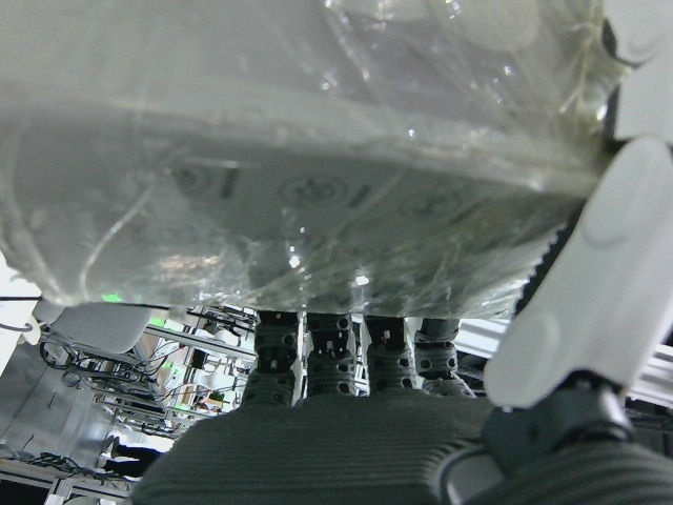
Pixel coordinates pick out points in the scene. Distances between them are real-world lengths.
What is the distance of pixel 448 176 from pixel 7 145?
78mm

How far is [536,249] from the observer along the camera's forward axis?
11.2cm

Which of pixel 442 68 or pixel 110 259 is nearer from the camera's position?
pixel 442 68

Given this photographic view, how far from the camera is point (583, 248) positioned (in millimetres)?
75

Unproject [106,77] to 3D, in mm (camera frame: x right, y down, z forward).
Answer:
(-39, -30, 82)

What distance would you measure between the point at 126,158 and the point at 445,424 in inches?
2.96

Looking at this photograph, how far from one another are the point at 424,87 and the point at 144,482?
0.087 metres

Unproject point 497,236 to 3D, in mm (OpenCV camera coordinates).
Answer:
(35, -4, 108)

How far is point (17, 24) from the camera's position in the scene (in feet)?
0.281

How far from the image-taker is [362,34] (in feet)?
0.301

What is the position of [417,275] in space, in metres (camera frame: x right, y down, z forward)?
(0.020, 0.005, 0.124)

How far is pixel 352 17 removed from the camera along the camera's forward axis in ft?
0.302

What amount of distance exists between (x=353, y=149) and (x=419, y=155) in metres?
0.012

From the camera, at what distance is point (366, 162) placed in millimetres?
87

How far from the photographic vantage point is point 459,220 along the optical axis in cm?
10.1

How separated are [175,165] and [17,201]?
0.034m

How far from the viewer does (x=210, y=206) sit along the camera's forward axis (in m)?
0.096

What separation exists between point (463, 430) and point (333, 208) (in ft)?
0.158

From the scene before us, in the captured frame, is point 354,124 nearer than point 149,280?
Yes

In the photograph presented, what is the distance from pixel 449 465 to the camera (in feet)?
0.252

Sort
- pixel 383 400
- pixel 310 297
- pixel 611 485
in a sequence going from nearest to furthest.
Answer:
pixel 611 485 → pixel 383 400 → pixel 310 297

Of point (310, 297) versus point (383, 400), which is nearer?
point (383, 400)

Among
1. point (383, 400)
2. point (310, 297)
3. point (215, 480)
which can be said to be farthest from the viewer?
point (310, 297)
